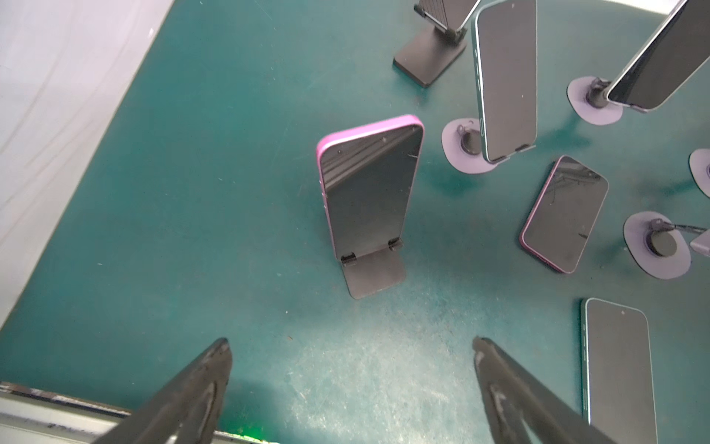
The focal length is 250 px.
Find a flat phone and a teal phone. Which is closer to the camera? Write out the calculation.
Flat phone: pixel (564, 213), depth ≈ 32.7 cm
Teal phone: pixel (507, 76), depth ≈ 26.2 cm
Comparison: 26.2 < 32.7
Answer: teal phone
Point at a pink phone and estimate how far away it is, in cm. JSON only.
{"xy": [371, 187], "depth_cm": 18.4}
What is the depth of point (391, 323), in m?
0.284
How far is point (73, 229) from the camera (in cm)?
29.5
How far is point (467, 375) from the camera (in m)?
0.273
